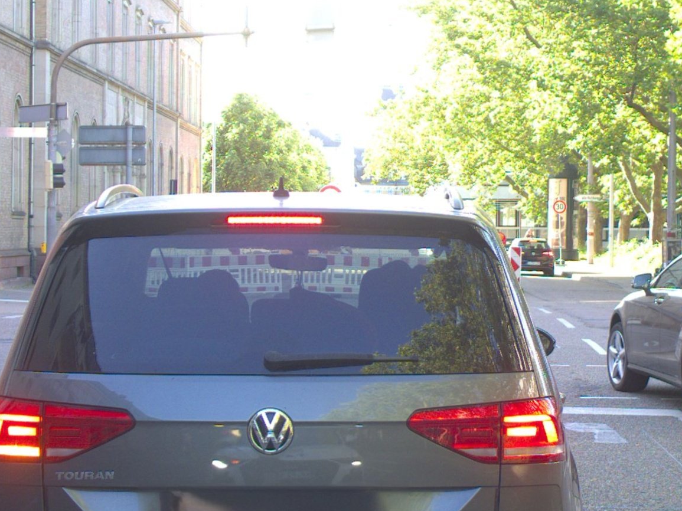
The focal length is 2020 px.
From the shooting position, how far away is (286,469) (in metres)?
5.24

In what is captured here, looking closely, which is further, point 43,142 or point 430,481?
point 43,142

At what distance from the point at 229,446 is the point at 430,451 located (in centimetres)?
53

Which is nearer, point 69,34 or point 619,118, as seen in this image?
point 69,34

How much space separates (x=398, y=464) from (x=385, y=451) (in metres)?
0.06

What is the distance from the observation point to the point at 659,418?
634 inches

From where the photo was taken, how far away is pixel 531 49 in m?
66.9

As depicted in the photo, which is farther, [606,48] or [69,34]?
[606,48]

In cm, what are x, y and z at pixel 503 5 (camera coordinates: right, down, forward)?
(538, -822, 6678)

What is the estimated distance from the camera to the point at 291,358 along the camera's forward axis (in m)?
5.34

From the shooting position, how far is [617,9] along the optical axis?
191 feet

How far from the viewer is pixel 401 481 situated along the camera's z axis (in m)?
5.31

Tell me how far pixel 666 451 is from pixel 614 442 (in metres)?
0.55

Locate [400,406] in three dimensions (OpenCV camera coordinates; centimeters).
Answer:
(15, 40, 532)

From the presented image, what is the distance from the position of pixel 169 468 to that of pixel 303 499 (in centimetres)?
36

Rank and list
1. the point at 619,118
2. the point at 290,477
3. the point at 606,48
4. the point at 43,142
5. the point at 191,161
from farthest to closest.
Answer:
the point at 191,161, the point at 619,118, the point at 606,48, the point at 43,142, the point at 290,477

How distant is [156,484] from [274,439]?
1.08 feet

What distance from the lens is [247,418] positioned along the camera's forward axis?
537cm

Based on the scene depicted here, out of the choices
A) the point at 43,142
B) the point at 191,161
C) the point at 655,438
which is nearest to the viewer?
the point at 655,438

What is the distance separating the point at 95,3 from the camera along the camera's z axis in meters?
56.3

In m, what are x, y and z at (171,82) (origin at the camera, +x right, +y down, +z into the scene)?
(-6.08, -6.16, 72.67)

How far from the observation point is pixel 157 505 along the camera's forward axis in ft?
17.6

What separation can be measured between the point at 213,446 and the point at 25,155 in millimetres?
42823
